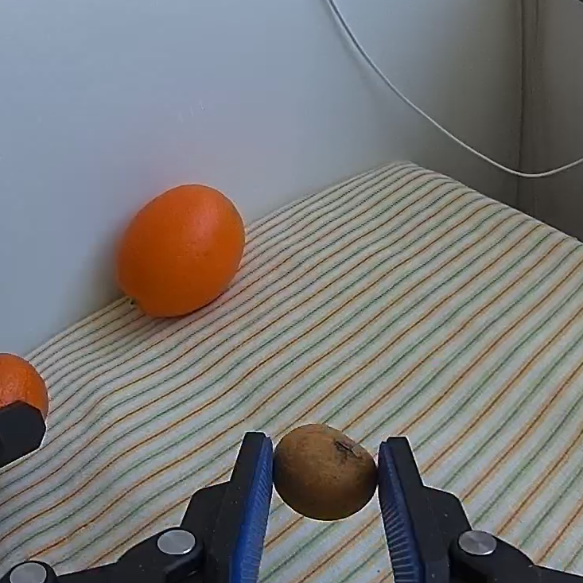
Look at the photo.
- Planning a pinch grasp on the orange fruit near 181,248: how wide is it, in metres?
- 0.072 m
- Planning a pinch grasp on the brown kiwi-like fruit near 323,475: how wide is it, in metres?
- 0.026 m
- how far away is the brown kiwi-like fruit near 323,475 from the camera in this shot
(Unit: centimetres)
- 11.3 cm
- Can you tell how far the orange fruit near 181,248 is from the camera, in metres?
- 0.232 m
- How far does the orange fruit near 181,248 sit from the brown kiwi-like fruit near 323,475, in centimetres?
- 15.6 cm
